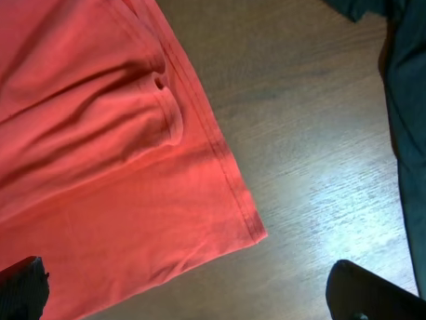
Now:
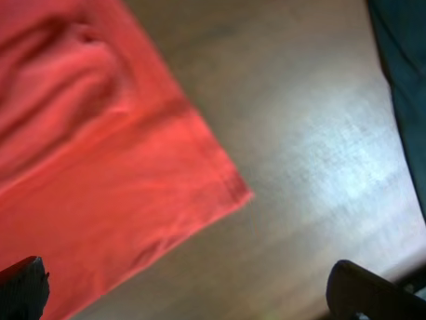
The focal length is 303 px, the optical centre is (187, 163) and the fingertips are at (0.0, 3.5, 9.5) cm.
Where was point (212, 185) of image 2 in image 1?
[234, 220]
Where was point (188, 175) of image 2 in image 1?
[215, 208]
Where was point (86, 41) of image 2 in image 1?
[157, 85]
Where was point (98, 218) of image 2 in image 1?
[130, 231]
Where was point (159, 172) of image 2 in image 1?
[191, 201]
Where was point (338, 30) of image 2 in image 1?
[360, 110]
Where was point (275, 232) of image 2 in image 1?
[281, 272]
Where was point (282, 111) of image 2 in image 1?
[304, 168]
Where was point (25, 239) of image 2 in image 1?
[63, 239]
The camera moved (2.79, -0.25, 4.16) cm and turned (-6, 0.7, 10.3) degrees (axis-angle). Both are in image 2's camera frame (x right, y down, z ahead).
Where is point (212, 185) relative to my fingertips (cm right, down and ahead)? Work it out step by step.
Match in image 1: (234, 220)
Lens distortion: small
Corrected for the turn = (234, 220) rotated by (6, -0.7, -10.3) degrees = (236, 179)
Disparity in x = 236 - 212 = 24 px
Pixels from centre = 236 - 187 = 49 px
Depth = (focal length × move right - pixels from centre × move ahead) / disparity = (303 × 2.79 - 49 × 4.16) / 24 = (845.37 - 203.84) / 24 = 641.53 / 24 = 26.7 cm
Right of the camera = (x - centre x) × depth / focal length = (212 - 187) × 26.7 / 303 = 2.2 cm
Down from the camera = (y - centre y) × depth / focal length = (185 - 163) × 26.7 / 303 = 1.9 cm
Offset = (right, down, depth) - fingertips = (2.2, 1.9, 26.7) - (0.0, 3.5, 9.5) = (2.2, -1.6, 17.2) cm
Between the fingers? no
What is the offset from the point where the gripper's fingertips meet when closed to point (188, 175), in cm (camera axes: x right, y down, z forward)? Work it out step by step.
Match in image 1: (215, 208)
Lens distortion: small
Corrected for the turn = (215, 208) rotated by (6, -0.7, -10.3) degrees = (216, 171)
Disparity in x = 216 - 188 = 28 px
Pixels from centre = 216 - 187 = 29 px
Depth = (focal length × move right - pixels from centre × move ahead) / disparity = (303 × 2.79 - 29 × 4.16) / 28 = (845.37 - 120.64) / 28 = 724.73 / 28 = 25.9 cm
Right of the camera = (x - centre x) × depth / focal length = (188 - 187) × 25.9 / 303 = 0.1 cm
Down from the camera = (y - centre y) × depth / focal length = (175 - 163) × 25.9 / 303 = 1.0 cm
Offset = (right, down, depth) - fingertips = (0.1, 1.0, 25.9) - (0.0, 3.5, 9.5) = (0.1, -2.5, 16.4) cm
Between the fingers? no
